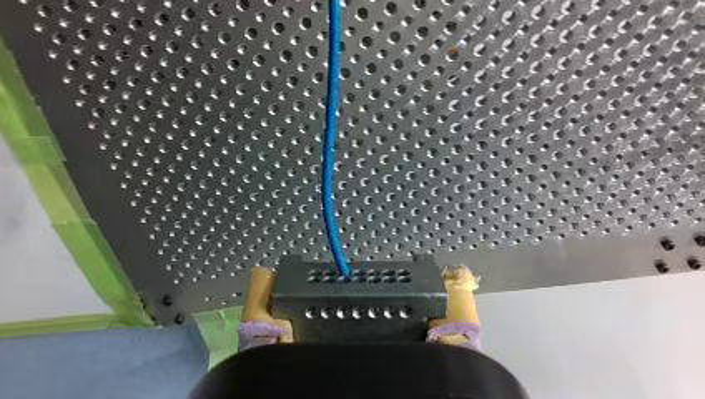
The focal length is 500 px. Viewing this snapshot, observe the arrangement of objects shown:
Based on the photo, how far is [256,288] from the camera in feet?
0.402

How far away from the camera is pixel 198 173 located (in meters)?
0.435

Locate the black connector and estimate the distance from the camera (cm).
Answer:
[358, 293], 11.4 cm

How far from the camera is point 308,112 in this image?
15.63 inches

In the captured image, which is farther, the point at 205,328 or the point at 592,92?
the point at 205,328

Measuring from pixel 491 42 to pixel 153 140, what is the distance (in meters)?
0.277

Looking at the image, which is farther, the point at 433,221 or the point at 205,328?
the point at 205,328

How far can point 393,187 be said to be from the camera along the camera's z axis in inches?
17.28

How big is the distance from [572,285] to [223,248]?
0.367m

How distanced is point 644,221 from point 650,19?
0.617 feet

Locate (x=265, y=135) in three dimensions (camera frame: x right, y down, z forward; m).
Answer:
(-0.073, -0.064, 0.411)

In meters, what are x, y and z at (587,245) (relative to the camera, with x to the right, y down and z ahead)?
(0.220, 0.030, 0.475)

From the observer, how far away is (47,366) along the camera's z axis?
2.032 ft

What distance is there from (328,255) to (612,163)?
26.5cm

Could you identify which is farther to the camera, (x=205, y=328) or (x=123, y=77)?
(x=205, y=328)

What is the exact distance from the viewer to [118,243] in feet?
1.597

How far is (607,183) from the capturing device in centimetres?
43.2

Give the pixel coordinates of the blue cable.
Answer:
[333, 132]

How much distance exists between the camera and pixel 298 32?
0.359 meters
